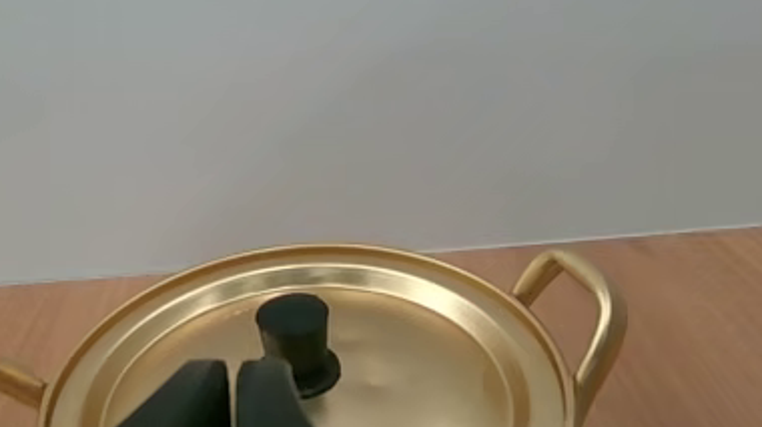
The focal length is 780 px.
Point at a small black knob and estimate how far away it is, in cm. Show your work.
Location: (295, 317)
Opposite edges: (286, 296), (315, 396)
Apparent span = sqrt((315 - 286)^2 + (396 - 296)^2) = 104 px
Actual span: about 3.3 cm
Depth = focal length * actual span / apparent span = 780 * 3.3 / 104 = 24.8 cm
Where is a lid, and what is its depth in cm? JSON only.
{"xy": [434, 381], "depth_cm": 25.1}
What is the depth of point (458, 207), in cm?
44.2
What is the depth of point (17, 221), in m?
0.431
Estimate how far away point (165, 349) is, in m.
0.284
